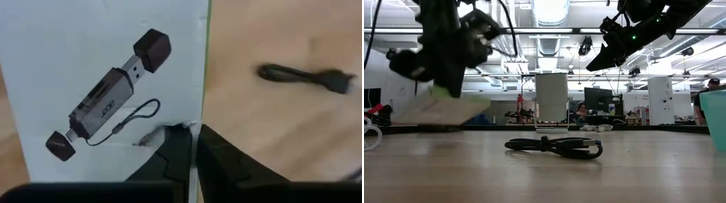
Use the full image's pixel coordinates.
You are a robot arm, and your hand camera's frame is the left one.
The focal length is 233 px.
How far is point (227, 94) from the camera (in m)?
0.201
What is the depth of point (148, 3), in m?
0.083
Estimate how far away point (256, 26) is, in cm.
18.4
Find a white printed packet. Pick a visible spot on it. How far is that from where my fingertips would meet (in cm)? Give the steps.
Where the fingertips would meet: at (192, 133), depth ≈ 11.0 cm
White printed packet: at (98, 55), depth ≈ 9.0 cm
Ahead = object depth - fingertip depth = 9.0 - 11.0 = -2.0 cm
Right of the fingertips ≈ -3.8 cm
Down from the fingertips ≈ -3.4 cm
Straight-line distance = √(ahead² + right² + down²) = √((-2.0)² + (-3.8)² + (-3.4)²) = 5.5 cm
